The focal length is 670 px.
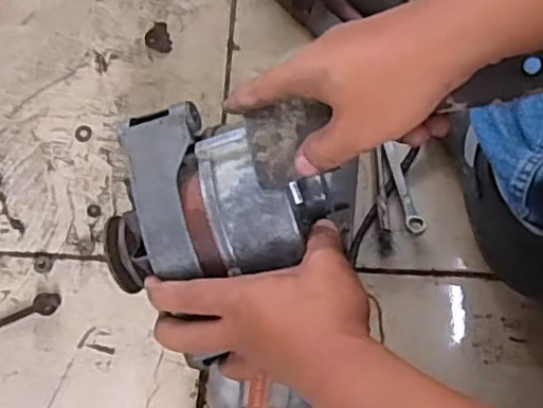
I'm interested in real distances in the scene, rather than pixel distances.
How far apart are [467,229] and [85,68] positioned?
0.43 meters

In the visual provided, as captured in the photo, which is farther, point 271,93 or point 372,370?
point 271,93

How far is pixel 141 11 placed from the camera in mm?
718

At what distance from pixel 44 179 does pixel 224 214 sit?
0.32m

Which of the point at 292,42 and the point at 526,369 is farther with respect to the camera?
the point at 292,42

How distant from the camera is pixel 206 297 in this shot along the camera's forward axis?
0.42 meters

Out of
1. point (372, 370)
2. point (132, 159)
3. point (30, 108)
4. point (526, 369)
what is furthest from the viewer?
point (30, 108)

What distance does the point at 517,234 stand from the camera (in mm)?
571

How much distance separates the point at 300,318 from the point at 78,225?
356 mm

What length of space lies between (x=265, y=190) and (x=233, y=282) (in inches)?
2.44

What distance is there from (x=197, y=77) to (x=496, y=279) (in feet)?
1.19

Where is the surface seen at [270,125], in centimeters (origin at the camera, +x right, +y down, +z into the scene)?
(-0.1, -5.0, 42.4)

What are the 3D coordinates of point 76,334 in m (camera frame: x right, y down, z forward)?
(-0.184, 0.122, 0.643)

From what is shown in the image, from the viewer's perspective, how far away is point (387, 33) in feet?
1.07

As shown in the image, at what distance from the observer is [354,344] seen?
349mm

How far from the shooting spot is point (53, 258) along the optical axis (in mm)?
659

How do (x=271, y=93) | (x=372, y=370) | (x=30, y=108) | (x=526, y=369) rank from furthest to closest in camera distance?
(x=30, y=108) → (x=526, y=369) → (x=271, y=93) → (x=372, y=370)

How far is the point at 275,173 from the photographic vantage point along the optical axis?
42.7 centimetres

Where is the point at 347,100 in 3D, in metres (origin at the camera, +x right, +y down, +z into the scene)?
(0.040, -0.055, 0.348)

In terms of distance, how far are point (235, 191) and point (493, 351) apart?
1.060 ft

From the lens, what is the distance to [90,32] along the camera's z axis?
0.71 m

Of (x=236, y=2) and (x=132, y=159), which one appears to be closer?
(x=132, y=159)

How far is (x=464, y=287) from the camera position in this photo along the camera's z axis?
0.63 meters
